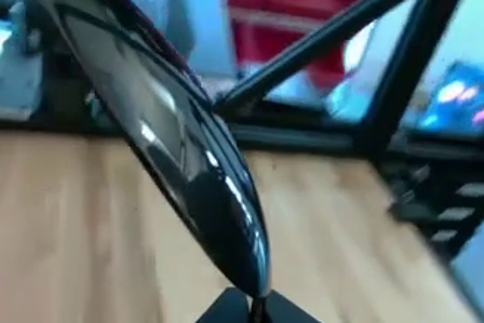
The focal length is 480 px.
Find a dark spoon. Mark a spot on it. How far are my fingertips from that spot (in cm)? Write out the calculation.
Where the fingertips would meet: at (250, 312), depth ≈ 11.0 cm
Dark spoon: at (147, 88), depth ≈ 9.2 cm
Forward = object depth - fingertip depth = 9.2 - 11.0 = -1.8 cm
Right of the fingertips ≈ -2.1 cm
Down from the fingertips ≈ -4.6 cm
Distance = √(forward² + right² + down²) = √((-1.8)² + (-2.1)² + (-4.6)²) = 5.4 cm
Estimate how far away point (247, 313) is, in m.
0.09
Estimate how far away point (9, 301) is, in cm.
33.4
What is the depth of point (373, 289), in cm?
42.1
